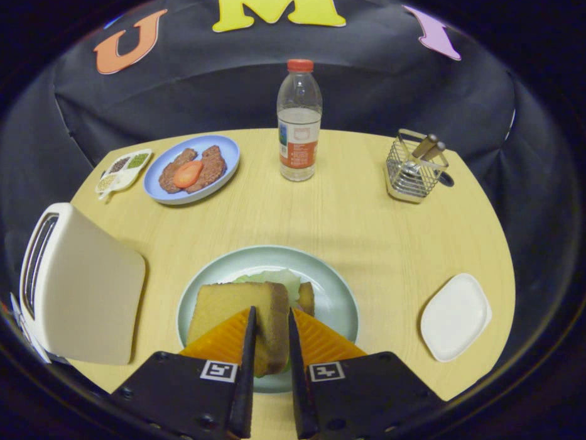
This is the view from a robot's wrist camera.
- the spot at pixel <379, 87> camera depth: 42.5 centimeters
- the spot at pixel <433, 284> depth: 22.9 centimeters
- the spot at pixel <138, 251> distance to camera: 25.9 centimeters
